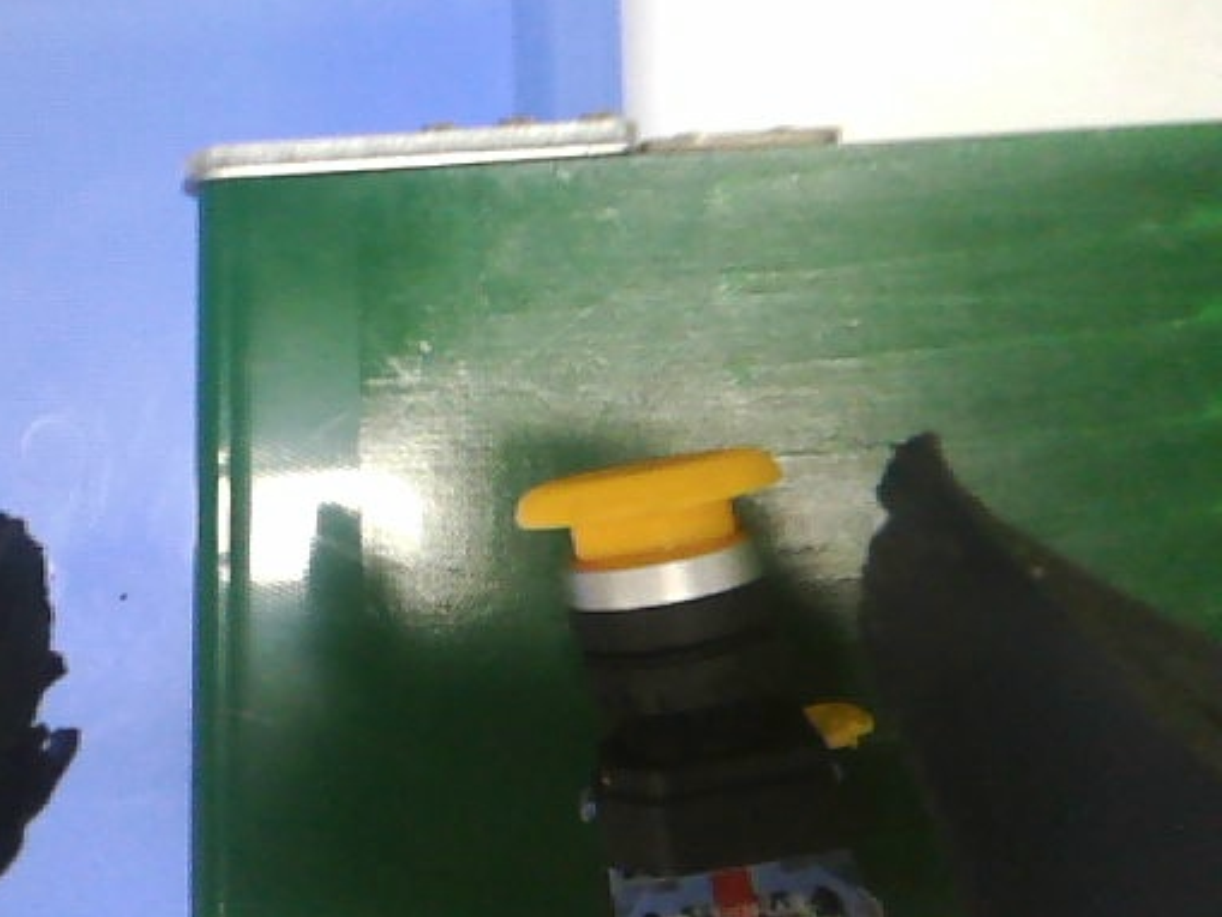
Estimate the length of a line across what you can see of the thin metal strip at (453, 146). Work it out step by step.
Actual span ≈ 8.0 cm
Edges: (189, 171), (634, 130)
Apparent span = √((634 − 189)² + (171 − 130)²) = 447 px
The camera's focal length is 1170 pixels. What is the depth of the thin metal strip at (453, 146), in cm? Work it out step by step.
Depth = focal length × actual span / apparent span = 1170 × 8.0 / 447 = 20.9 cm
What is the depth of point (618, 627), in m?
0.176
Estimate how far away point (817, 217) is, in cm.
19.7
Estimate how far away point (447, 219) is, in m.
0.205
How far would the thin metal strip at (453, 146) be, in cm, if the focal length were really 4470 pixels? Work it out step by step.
Depth = focal length × actual span / apparent span = 4470 × 8.0 / 447 = 80.0 cm
